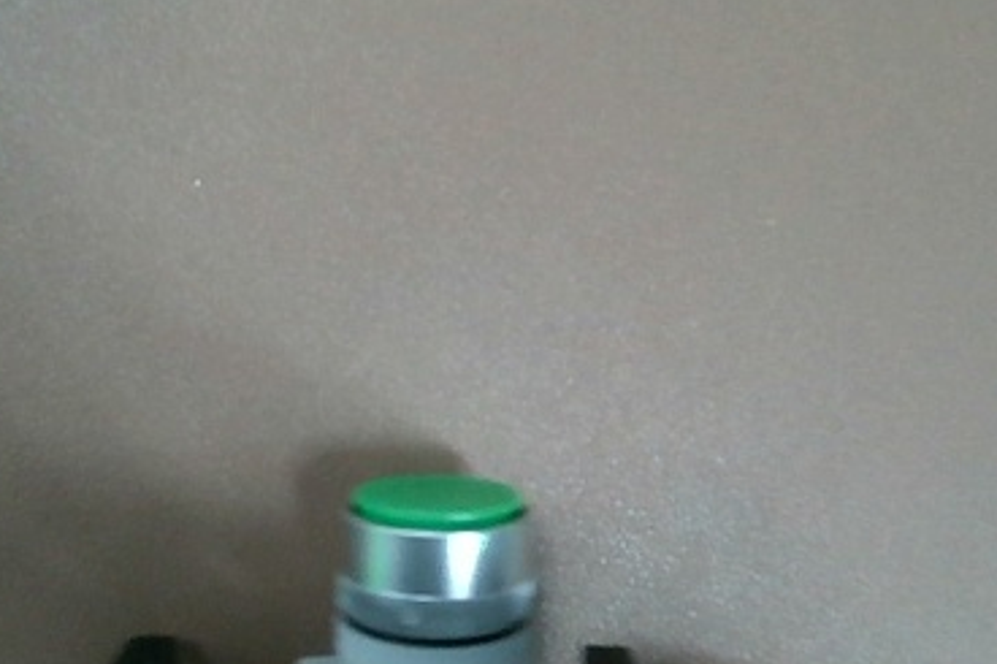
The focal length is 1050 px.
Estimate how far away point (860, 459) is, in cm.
17.4
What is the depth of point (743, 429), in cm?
16.9
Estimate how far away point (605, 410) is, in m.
0.163
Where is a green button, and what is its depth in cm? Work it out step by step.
Pixel: (445, 502)
Edge pixels: (350, 502), (524, 502)
Size in the image = 524 − 350 = 174 px
Real size ≈ 2.3 cm
Depth = focal length × real size / size in the image = 1050 × 2.3 / 174 = 13.9 cm
